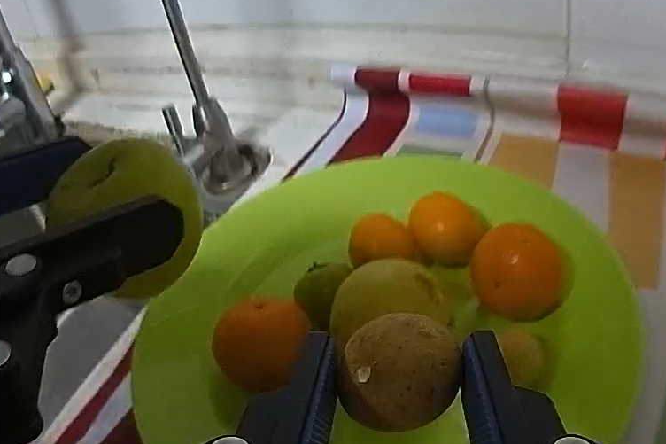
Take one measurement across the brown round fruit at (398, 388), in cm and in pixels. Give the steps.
True size ≈ 2.6 cm
Endpoints: (398, 313), (398, 431)
Size in pixels = 431 - 313 = 118 px
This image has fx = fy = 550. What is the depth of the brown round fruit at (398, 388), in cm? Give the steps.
Depth = focal length · true size / size in pixels = 550 · 2.6 / 118 = 12.1 cm
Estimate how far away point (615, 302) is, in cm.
21.4
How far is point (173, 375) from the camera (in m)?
0.212
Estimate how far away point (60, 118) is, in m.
0.486
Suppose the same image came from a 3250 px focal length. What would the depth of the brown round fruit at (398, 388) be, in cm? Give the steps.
Depth = focal length · true size / size in pixels = 3250 · 2.6 / 118 = 71.6 cm
